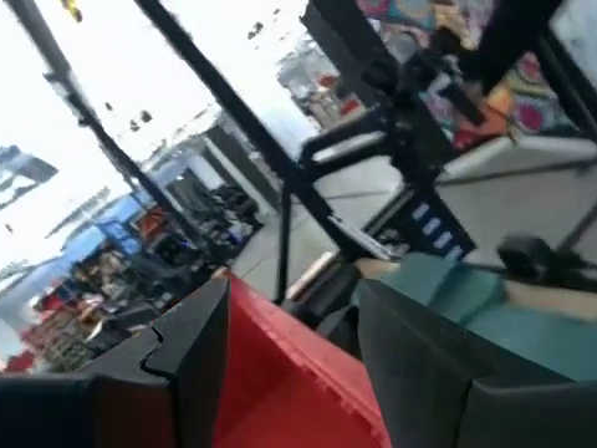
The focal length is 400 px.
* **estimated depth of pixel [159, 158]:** 4.237 metres
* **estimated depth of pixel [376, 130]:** 0.965 metres
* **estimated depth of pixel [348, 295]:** 0.745 metres
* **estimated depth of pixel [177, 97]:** 4.232 metres
